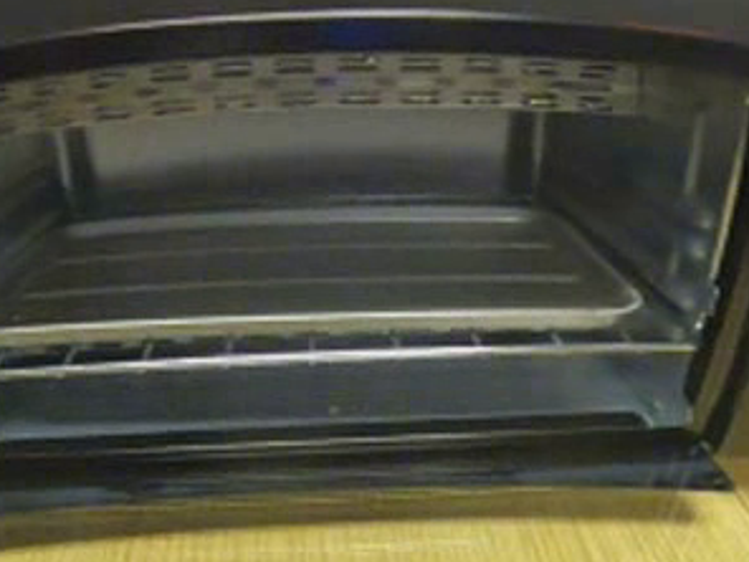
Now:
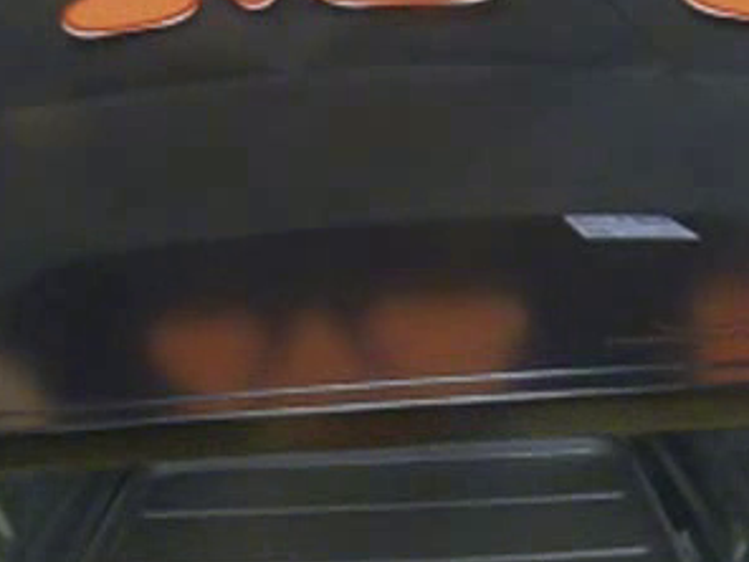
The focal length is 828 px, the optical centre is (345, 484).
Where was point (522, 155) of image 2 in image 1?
[453, 36]
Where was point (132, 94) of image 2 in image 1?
out of view
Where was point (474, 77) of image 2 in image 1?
out of view
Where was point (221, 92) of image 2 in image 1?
out of view
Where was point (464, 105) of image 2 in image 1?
out of view
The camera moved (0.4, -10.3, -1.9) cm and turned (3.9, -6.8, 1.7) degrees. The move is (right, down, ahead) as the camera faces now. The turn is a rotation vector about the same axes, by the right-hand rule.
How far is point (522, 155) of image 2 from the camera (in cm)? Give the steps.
Same point in image 1: (453, 36)
Lens distortion: too large to triangulate
Depth ≈ 77.3 cm
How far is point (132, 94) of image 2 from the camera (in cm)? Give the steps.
Same point in image 1: out of view, so can't triangulate
Depth ≈ 75.1 cm
